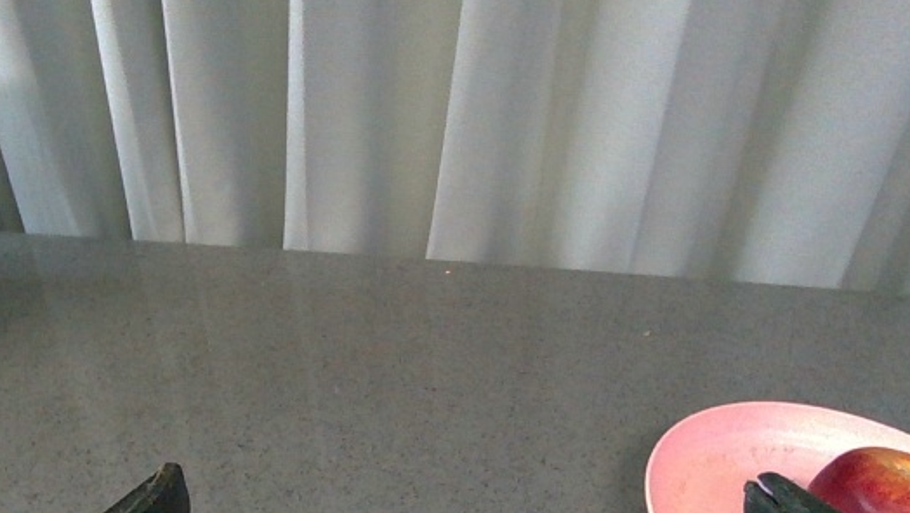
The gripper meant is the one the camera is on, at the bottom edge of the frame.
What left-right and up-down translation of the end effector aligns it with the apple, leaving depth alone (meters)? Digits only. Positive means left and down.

-0.241, 0.164

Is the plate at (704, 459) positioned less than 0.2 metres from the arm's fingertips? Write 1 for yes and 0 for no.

0

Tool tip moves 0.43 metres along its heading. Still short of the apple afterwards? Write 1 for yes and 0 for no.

0

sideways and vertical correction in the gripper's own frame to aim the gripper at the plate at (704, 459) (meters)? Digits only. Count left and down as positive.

-0.194, 0.222

